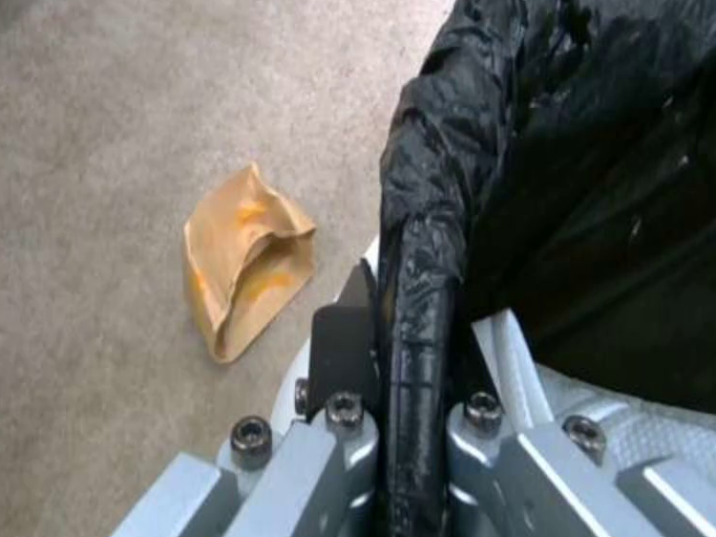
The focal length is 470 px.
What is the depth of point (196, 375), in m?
0.497
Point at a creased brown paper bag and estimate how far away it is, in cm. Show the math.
Location: (246, 252)
Endpoints: (190, 216), (281, 307)
Size in the image = sqrt((281 - 190)**2 + (307 - 216)**2) = 129 px
Physical size ~ 13.3 cm
Depth = focal length * physical size / size in the image = 470 * 13.3 / 129 = 48.5 cm
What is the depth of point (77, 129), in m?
0.601
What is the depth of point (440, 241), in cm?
10.7
